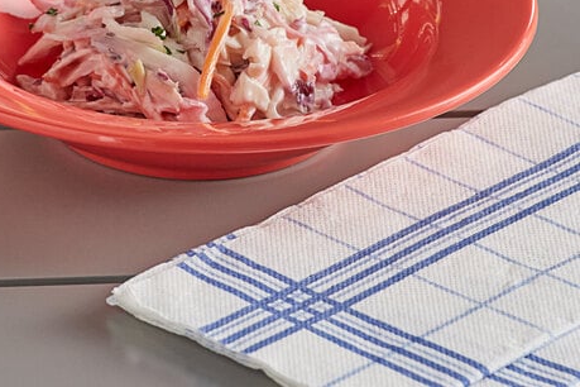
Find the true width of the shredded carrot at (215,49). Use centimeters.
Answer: Probably around 0.4 centimeters.
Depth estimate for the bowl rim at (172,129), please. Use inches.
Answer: About 30.6 inches.
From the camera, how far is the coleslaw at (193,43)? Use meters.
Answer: It's 0.837 meters away.
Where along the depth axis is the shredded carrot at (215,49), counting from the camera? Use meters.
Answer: Its depth is about 0.822 meters.
